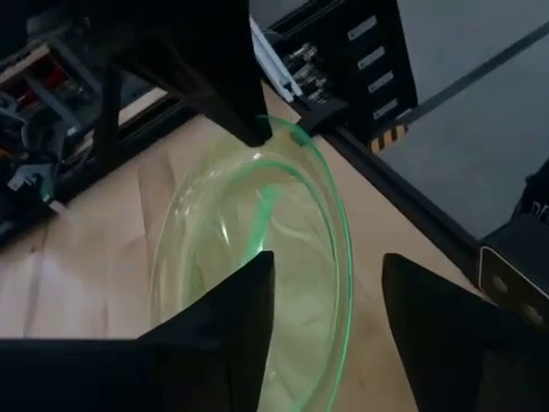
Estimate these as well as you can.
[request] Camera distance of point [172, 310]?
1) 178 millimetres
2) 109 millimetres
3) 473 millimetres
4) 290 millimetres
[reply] 4
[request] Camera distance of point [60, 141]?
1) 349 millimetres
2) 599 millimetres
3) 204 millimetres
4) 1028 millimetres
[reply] 2
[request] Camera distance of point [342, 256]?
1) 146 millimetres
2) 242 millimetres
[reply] 2
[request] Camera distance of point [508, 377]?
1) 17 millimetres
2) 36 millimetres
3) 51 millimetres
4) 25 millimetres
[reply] 3
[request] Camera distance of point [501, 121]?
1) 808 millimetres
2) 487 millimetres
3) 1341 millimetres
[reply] 3
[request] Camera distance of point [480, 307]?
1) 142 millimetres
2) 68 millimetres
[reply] 2
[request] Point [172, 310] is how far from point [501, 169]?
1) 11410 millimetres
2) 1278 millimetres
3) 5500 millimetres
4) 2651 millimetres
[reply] 2
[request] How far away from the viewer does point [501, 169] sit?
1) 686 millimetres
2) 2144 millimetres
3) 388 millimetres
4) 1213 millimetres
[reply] 4
